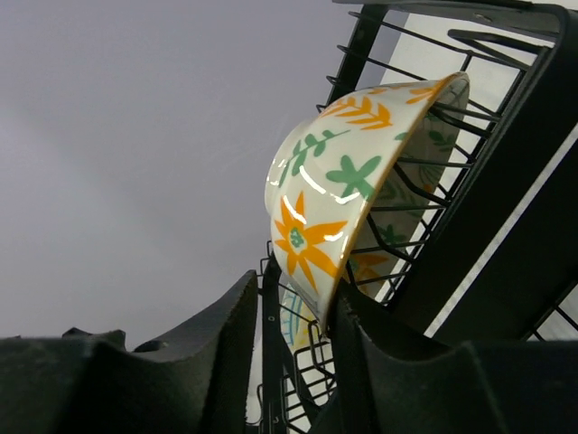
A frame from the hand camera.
distance from camera to the spot at pixel (136, 54): 53cm
more remote of the spot at pixel (86, 289) and the spot at pixel (335, 299): the spot at pixel (86, 289)
the spot at pixel (453, 235) camera range: 11cm
measured distance the spot at pixel (453, 235) to the spot at pixel (136, 54): 57cm
